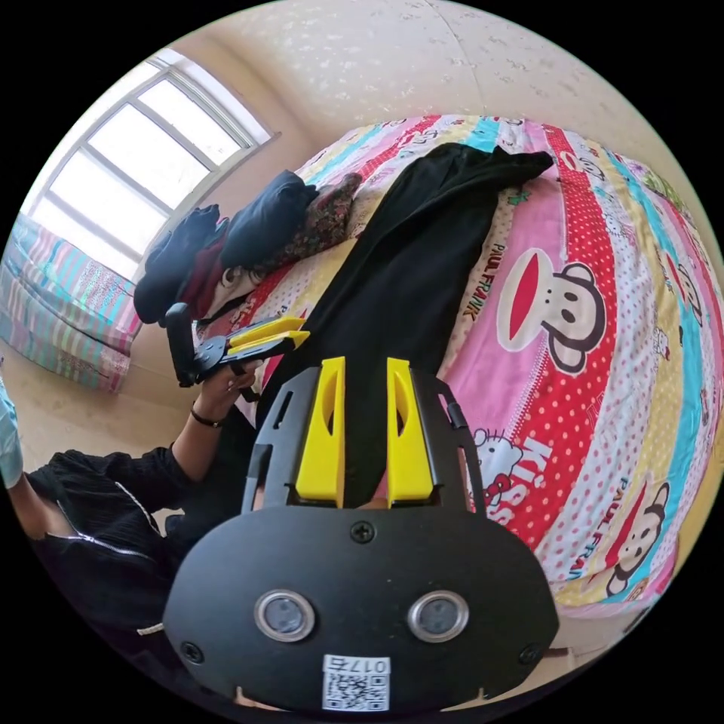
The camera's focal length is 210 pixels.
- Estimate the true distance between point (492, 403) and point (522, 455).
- 0.069 m
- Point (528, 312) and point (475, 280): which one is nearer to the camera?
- point (528, 312)
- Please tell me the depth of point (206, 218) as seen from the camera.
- 0.409 m
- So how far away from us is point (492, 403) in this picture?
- 0.221 m
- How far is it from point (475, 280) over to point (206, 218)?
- 0.695 m
